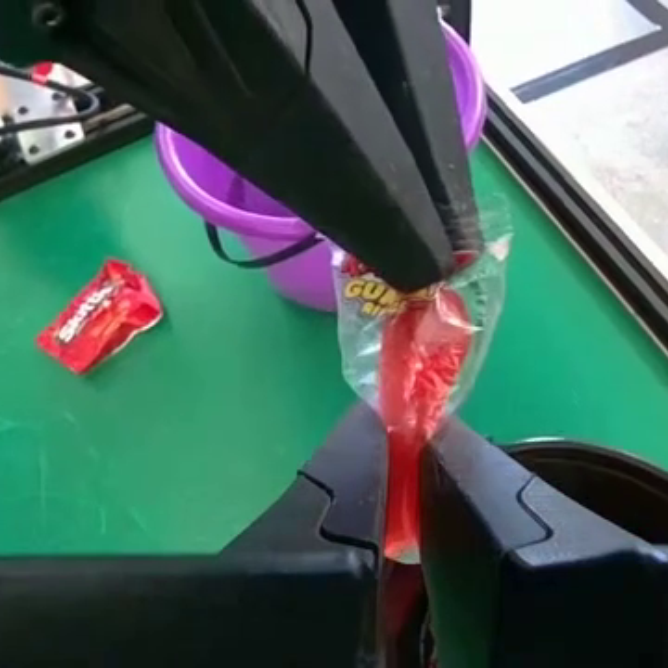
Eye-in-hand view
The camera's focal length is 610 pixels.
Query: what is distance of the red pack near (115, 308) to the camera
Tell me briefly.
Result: Around 40.7 cm.
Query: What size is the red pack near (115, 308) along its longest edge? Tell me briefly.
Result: Somewhere around 7.7 cm.
